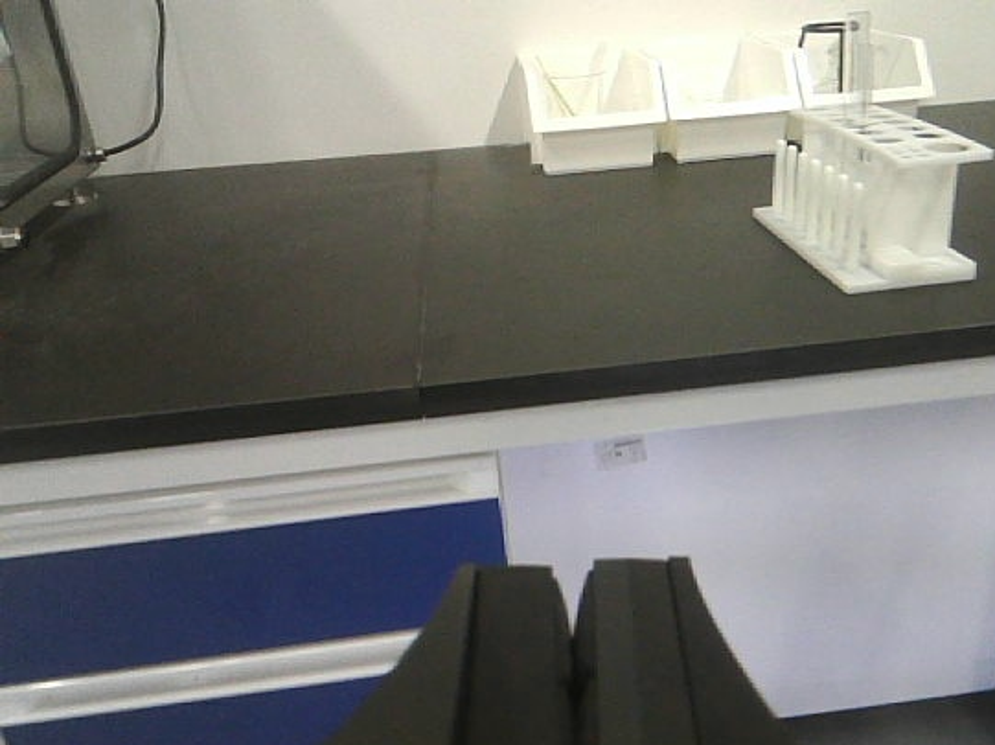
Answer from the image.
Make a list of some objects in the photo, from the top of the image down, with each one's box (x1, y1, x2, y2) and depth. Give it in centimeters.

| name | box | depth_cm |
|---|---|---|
| white plastic bin | [758, 29, 934, 116] | 111.7 |
| white plastic bin | [644, 37, 802, 162] | 125.9 |
| white plastic bin | [519, 42, 666, 175] | 124.1 |
| white test tube rack | [754, 105, 993, 294] | 69.5 |
| white power outlet | [594, 436, 647, 469] | 106.9 |
| blue drawer cabinet | [0, 500, 504, 684] | 66.3 |

